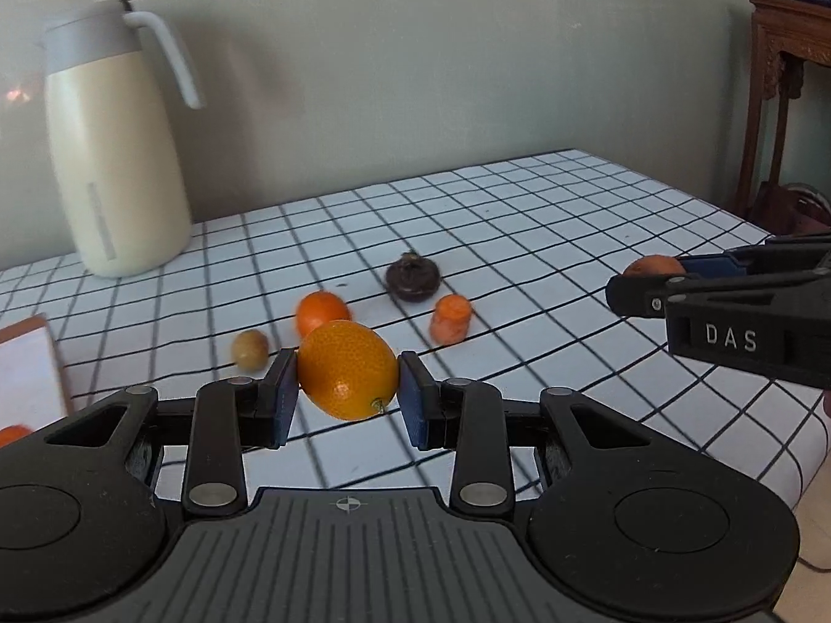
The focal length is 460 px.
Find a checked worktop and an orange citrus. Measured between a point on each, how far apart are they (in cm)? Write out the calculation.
Checked worktop: pixel (564, 219), depth: about 46.1 cm
Orange citrus: pixel (349, 367), depth: about 13.9 cm
Gap in the image plane: about 24.3 cm
Depth gap = 46.1 - 13.9 = 32.2 cm
Total distance = sqrt(gap in the image plane^2 + depth gap^2) = sqrt(24.3^2 + 32.2^2) = 40.3 cm
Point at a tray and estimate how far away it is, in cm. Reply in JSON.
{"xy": [10, 349], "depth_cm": 28.4}
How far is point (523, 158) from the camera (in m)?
0.658
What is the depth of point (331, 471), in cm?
22.3
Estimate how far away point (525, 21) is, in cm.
60.6
